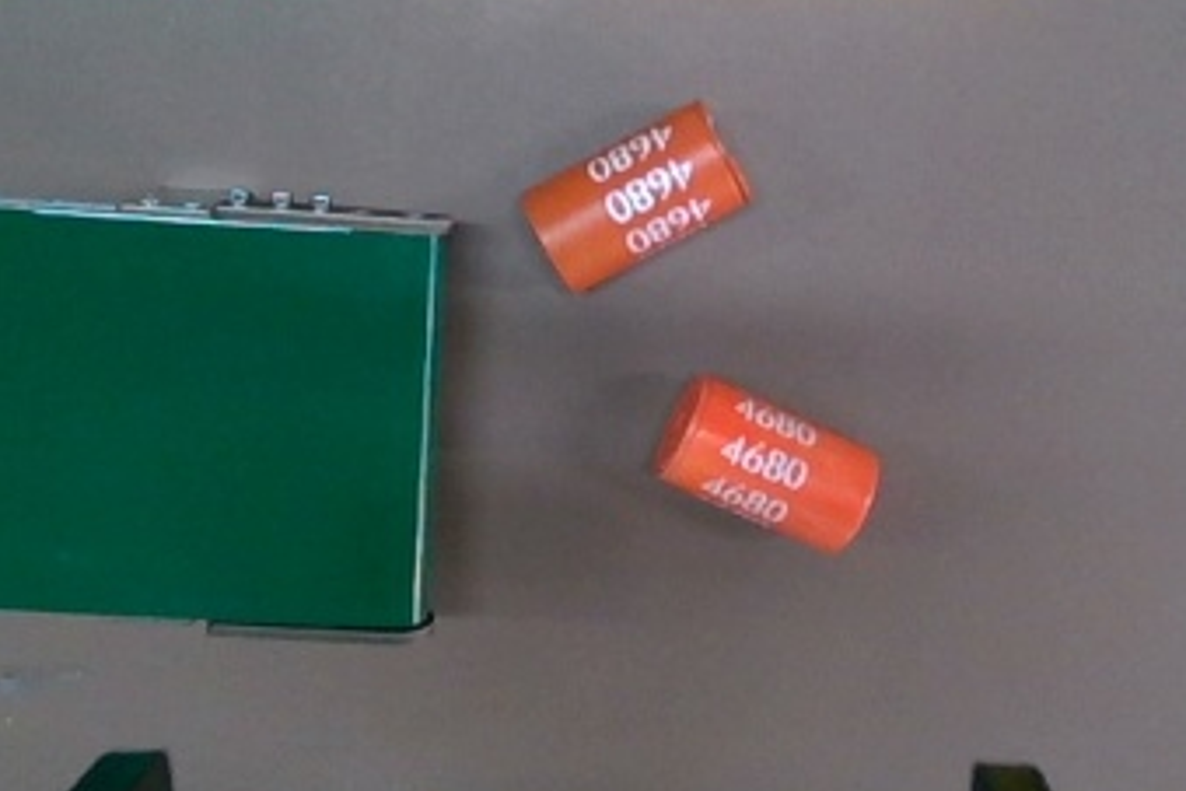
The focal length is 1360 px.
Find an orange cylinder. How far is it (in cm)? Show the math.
Location: (659, 183)
Edges: (542, 247), (725, 152)
Span in the image = sqrt((725 - 542)^2 + (247 - 152)^2) = 206 px
True span ≈ 7.9 cm
Distance from the camera = focal length * true span / span in the image = 1360 * 7.9 / 206 = 52.2 cm
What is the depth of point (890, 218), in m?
0.56
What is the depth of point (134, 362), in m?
0.48
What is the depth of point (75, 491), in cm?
48.8
